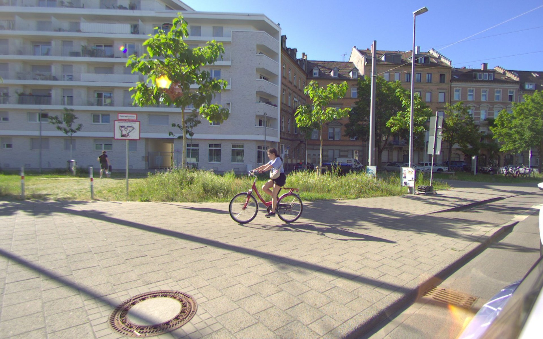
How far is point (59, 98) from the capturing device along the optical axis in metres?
33.3

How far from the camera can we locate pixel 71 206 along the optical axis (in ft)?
23.8

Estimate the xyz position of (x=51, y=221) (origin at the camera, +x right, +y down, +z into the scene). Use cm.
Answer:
(-433, 106, 563)

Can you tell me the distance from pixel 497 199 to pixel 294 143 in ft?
102

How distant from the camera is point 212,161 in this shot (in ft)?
114

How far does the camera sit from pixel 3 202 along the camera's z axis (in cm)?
763

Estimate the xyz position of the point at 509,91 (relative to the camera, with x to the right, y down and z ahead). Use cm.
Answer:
(4409, -1305, 5119)

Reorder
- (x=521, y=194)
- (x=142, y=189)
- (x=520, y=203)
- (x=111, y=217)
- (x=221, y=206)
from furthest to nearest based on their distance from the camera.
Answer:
(x=521, y=194)
(x=520, y=203)
(x=142, y=189)
(x=221, y=206)
(x=111, y=217)

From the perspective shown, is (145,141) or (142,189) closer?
(142,189)

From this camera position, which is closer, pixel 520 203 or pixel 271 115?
pixel 520 203

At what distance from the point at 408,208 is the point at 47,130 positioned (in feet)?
130

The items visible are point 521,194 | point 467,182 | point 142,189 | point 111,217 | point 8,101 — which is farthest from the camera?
point 8,101

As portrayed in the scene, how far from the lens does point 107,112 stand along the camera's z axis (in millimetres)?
33581

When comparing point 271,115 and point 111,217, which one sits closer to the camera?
point 111,217

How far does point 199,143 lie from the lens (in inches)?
1355

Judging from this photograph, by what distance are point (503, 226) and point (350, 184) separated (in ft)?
19.2

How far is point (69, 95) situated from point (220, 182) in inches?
1296

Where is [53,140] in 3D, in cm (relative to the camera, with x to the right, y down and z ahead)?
(-2599, -299, 3398)

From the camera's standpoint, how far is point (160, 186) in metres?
9.11

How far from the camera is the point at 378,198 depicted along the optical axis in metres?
10.8

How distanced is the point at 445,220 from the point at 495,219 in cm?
162

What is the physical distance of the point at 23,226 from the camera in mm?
5203

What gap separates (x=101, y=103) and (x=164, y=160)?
1066 centimetres
